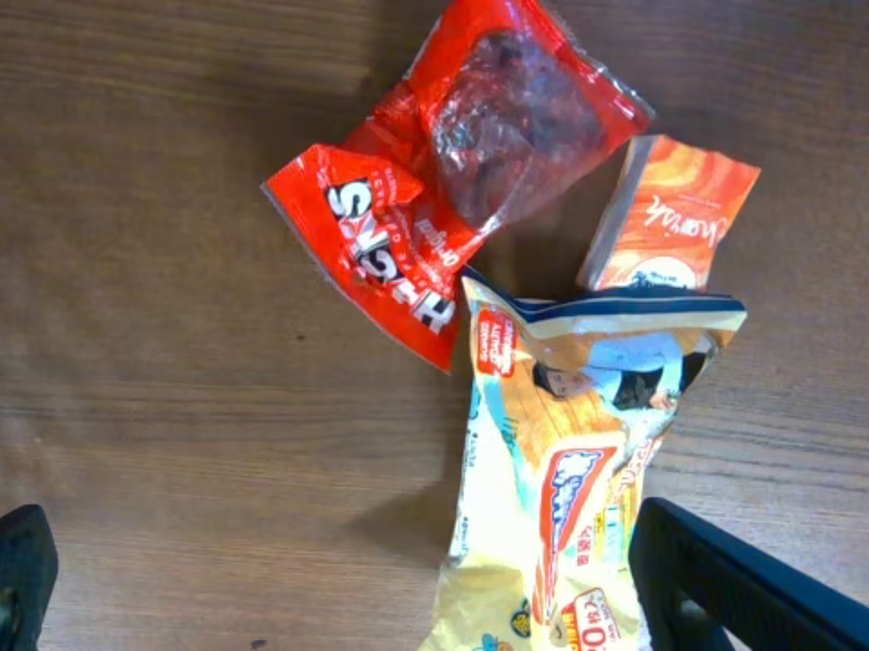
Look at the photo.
**In the camera's view, which way, left or right, should the orange packet located at [685, 187] be pushed to move it toward the gripper?**
left

**Scanning the picture left to right like English text, which would you reach first, the orange packet located at [685, 187] or the red snack packet located at [509, 114]?**
the red snack packet

